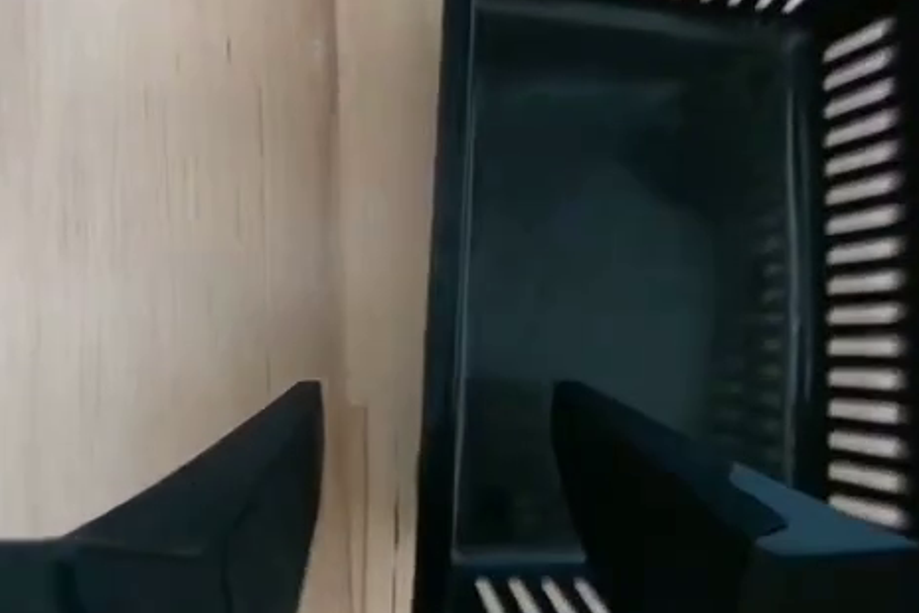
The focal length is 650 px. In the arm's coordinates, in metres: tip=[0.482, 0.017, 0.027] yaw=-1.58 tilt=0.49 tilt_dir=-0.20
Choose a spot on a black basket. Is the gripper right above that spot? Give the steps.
Black basket: pixel (732, 198)
Spot straight below the gripper: (421, 397)
Offset right in the image ≈ 0.075 m
Offset up in the image ≈ 0.047 m
Image right, in the arm's axes = (cos(yaw), sin(yaw)) = (cos(-1.58), sin(-1.58)) = (-0.009, -1.000)
Image up, in the arm's axes = (-sin(yaw), cos(yaw)) = (1.000, -0.009)
Move = offset right × image right + offset up × image up = 0.075 × (-0.009, -1.000) + 0.047 × (1.000, -0.009) = (0.046, -0.075) m
New position = tip + move = (0.482, 0.017) + (0.046, -0.075) = (0.528, -0.058) m
Distance to move = √(0.046² + (-0.075)²) = 0.088 m
Lined up (within 0.02 m)? 0.088 ≥ 0.02, so no
